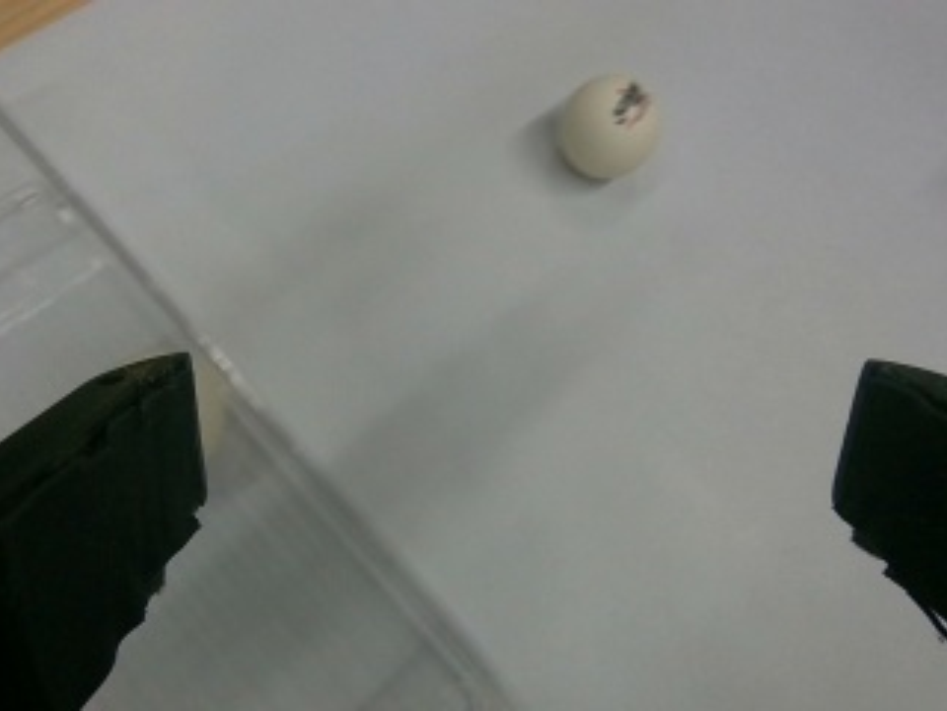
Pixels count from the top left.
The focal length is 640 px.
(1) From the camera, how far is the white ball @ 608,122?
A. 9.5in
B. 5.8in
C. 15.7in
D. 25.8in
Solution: A
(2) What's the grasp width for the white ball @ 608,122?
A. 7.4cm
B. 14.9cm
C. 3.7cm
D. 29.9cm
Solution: C
